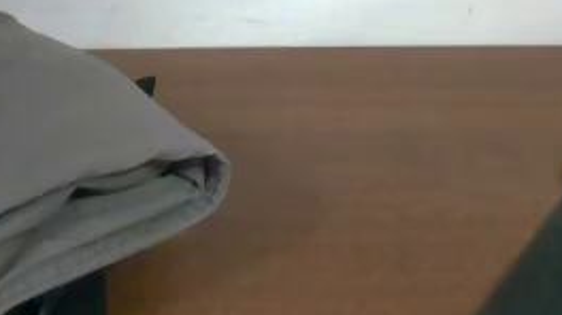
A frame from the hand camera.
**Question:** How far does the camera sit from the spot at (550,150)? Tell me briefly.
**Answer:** Close to 0.462 m.

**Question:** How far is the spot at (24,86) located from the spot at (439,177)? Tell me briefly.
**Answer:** approx 0.249 m

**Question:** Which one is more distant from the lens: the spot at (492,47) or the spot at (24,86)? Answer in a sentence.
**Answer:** I'd go with the spot at (492,47).

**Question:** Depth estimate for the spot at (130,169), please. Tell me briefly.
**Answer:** 0.301 m or so.

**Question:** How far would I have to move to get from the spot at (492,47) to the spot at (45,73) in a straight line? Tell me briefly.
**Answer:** Just about 0.405 m.

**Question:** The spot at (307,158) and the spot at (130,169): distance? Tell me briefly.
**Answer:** About 0.182 m, straight-line.

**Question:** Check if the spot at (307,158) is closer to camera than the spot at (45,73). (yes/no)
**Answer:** No

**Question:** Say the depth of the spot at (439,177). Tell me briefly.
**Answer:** 0.436 m, roughly.

